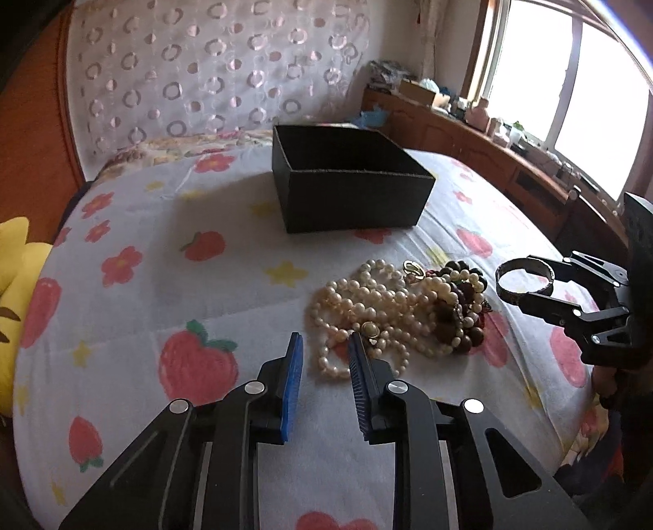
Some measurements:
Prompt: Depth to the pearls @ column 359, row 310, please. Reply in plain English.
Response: I'd say 14.7 cm.

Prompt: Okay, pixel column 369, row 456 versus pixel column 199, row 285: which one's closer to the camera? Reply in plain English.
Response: Pixel column 369, row 456 is closer.

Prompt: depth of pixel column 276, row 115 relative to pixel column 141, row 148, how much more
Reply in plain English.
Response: About 85.7 cm further away.

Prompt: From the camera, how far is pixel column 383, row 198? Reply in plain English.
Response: That's 19.1 cm.

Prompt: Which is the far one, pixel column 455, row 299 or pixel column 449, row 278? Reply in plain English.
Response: The farther one is pixel column 449, row 278.

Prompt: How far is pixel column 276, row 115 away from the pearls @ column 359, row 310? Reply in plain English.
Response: Estimated: 204.4 cm.

